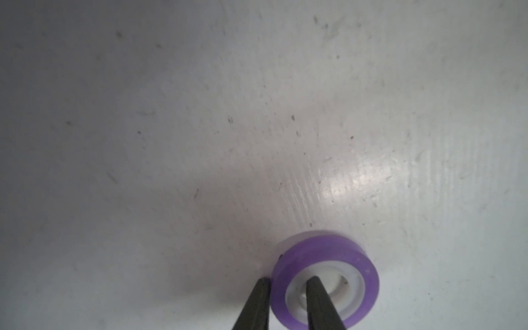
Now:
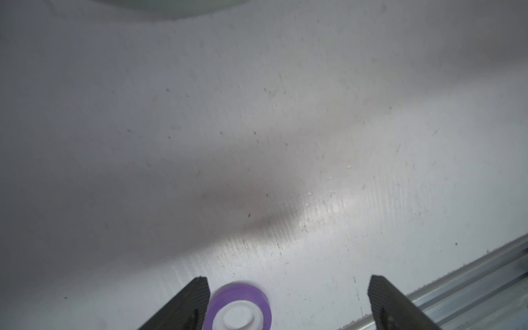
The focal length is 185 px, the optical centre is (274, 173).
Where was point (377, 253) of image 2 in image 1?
[479, 302]
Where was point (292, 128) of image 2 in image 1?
[370, 104]
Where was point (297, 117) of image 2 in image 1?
[383, 80]
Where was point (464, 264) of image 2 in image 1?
out of view
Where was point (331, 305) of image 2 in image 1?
out of view
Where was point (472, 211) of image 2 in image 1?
out of view
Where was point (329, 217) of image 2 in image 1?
[414, 256]
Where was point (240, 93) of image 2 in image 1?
[266, 30]
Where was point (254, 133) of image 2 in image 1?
[293, 117]
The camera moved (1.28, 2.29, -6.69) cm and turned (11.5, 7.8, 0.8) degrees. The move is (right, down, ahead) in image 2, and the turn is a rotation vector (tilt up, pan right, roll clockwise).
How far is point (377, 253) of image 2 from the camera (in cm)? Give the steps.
Match in image 1: (479, 302)
Lens distortion: small, but non-square pixels can throw off triangulation
Depth ≈ 17.7 cm
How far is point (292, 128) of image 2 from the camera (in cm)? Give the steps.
Match in image 1: (370, 104)
Lens distortion: small
Corrected for the turn = (370, 104) rotated by (-11.5, -7.8, -0.8) degrees = (335, 145)
Parallax in x = 335 - 292 = 43 px
Pixels from centre = 335 - 274 = 61 px
Depth = (focal length · move right - pixels from centre · move ahead) / parallax = (185 · 1.28 - 61 · (-6.69)) / 43 = (236.8 - (-408.09)) / 43 = 644.89 / 43 = 15.0 cm
